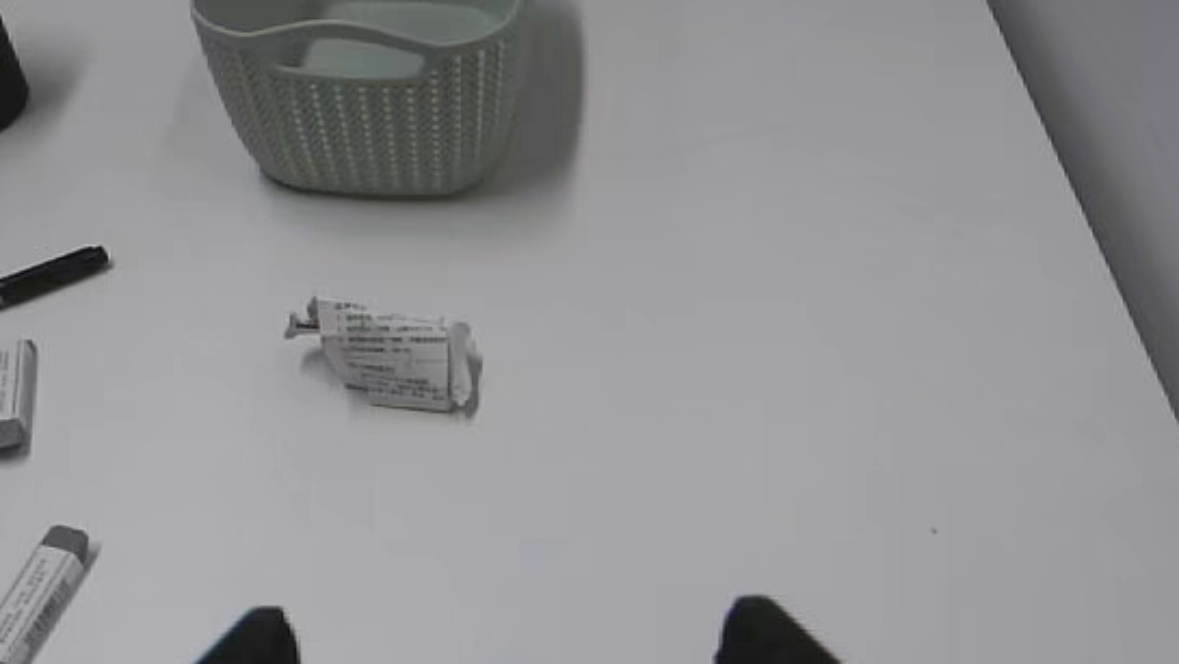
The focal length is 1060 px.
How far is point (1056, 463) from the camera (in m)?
0.432
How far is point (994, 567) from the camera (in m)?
0.403
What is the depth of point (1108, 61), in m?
0.544
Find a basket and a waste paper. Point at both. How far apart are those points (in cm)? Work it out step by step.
Basket: pixel (371, 83), depth ≈ 46.3 cm
Waste paper: pixel (392, 353), depth ≈ 42.4 cm
Difference across the image ≈ 12.2 cm
Depth difference = 46.3 - 42.4 = 3.9 cm
Distance = sqrt(difference across the image^2 + depth difference^2) = sqrt(12.2^2 + 3.9^2) = 12.8 cm
